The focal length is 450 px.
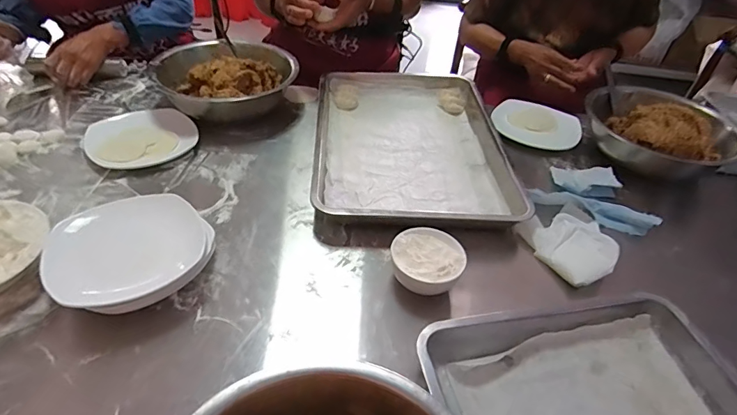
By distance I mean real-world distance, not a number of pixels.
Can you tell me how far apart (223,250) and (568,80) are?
0.771 m

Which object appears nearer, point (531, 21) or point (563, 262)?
point (563, 262)

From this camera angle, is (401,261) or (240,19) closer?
(401,261)

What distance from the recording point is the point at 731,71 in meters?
1.141

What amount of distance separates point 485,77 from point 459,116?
11.11 inches

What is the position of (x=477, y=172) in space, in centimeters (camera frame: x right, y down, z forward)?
(18.9, -6.0, 77.4)

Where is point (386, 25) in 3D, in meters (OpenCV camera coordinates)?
(0.042, -0.415, 1.019)

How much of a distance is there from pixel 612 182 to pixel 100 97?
0.964 m

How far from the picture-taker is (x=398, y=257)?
574 mm

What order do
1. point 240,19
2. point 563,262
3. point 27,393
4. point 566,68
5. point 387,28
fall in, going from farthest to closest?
point 240,19 → point 387,28 → point 566,68 → point 563,262 → point 27,393

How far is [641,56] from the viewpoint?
1837 millimetres

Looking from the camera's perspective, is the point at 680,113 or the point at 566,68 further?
the point at 566,68

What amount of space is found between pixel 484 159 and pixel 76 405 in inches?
26.48

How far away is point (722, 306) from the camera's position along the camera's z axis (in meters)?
0.573

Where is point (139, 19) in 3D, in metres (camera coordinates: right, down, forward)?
(-0.486, -0.399, 0.949)

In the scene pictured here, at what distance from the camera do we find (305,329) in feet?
1.772

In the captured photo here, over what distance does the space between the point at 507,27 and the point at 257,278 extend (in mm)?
826

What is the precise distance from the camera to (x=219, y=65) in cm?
88.1

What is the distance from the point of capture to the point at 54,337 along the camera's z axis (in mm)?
503

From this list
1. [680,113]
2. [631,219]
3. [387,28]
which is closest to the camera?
[631,219]

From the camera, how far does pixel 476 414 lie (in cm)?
47.2

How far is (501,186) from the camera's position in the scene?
0.726 meters

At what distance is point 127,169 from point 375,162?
40.9cm
